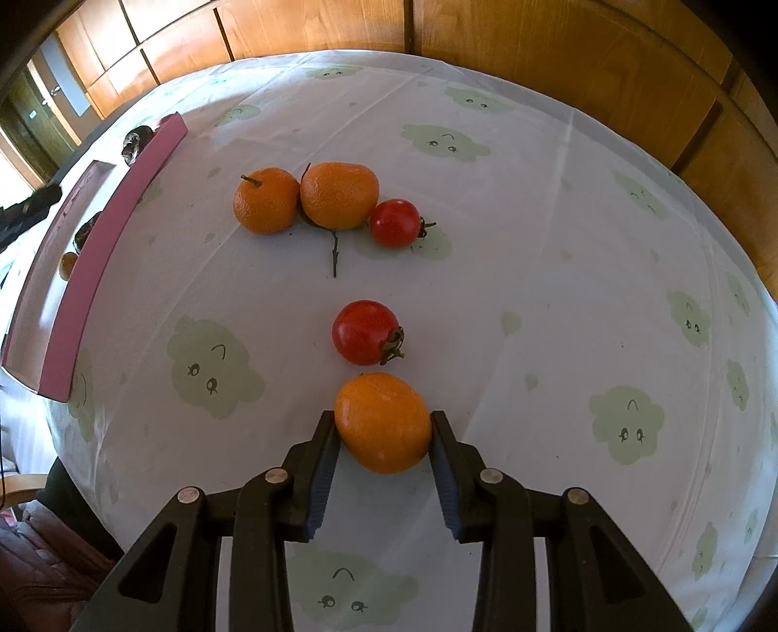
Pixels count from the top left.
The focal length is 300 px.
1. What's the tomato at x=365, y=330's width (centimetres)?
Approx. 2.9 cm
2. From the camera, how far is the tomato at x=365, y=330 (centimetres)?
Approx. 11.6 cm
